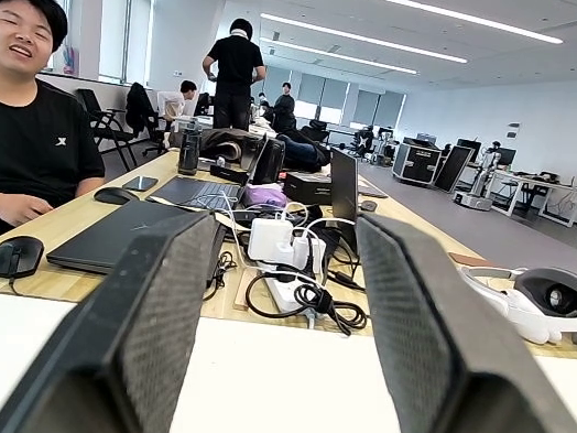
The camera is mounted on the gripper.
Comparing how far the spot at pixel column 561, row 312 and the spot at pixel column 387, row 364 are from the camera, the nearer is the spot at pixel column 387, row 364.
Of the spot at pixel column 306, row 274 and the spot at pixel column 283, row 357, the one sitting further away is the spot at pixel column 306, row 274.
For the spot at pixel column 438, row 245 versus the spot at pixel column 211, row 430, closer to the camera is the spot at pixel column 438, row 245.
The z-distance from the camera to the spot at pixel column 313, row 315 is 52.8 cm.
